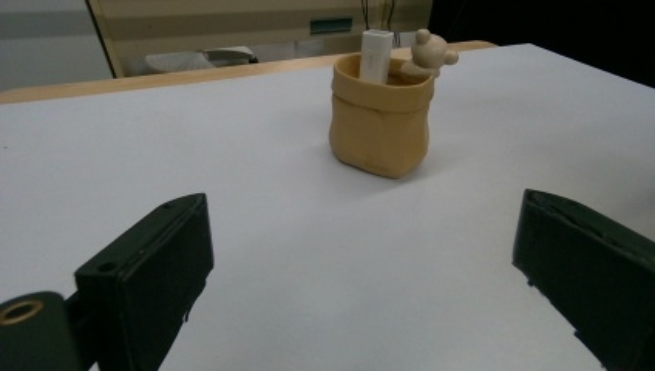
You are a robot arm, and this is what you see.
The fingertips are 91 millimeters off the work surface.
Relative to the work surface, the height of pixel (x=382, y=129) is 44 millimeters.
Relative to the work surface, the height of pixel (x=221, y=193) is 0 millimeters.
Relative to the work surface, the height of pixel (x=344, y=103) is 56 millimeters.
